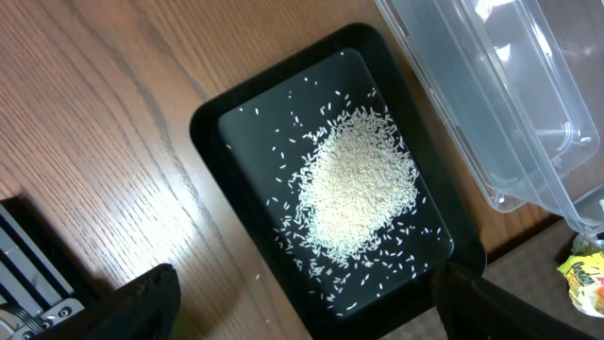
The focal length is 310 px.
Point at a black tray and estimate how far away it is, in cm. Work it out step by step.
Pixel: (346, 61)
Edge pixels: (274, 66), (412, 317)
Span in the image = sqrt((412 - 274)^2 + (317 - 66)^2) = 286 px
Real span ≈ 29.1 cm
Distance = focal length * real span / span in the image = 310 * 29.1 / 286 = 31.5 cm
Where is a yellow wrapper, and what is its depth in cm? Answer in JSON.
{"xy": [581, 269], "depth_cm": 32.4}
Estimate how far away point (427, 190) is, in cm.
32.1
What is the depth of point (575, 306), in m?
0.352
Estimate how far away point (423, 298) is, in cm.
32.8
